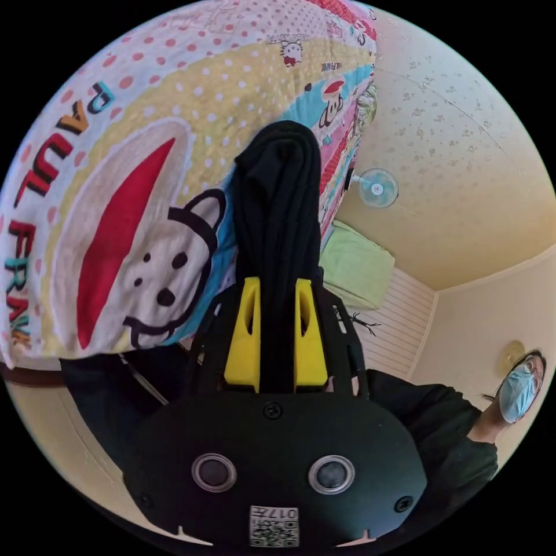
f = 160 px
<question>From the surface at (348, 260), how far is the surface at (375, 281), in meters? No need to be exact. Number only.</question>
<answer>0.4</answer>
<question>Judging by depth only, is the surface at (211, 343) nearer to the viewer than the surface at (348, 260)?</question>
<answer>Yes</answer>
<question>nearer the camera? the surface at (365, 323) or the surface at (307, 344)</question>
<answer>surface at (307, 344)</answer>
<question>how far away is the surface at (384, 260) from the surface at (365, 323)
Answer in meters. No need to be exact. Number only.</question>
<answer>0.8</answer>
